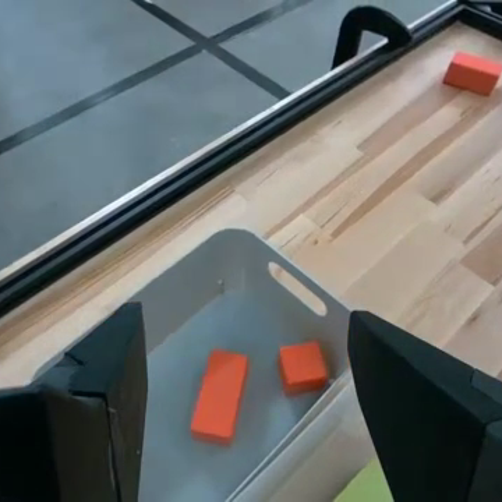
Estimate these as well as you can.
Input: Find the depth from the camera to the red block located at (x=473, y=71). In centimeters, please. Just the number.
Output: 55.6
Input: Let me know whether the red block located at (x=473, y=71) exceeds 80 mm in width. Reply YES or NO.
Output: NO
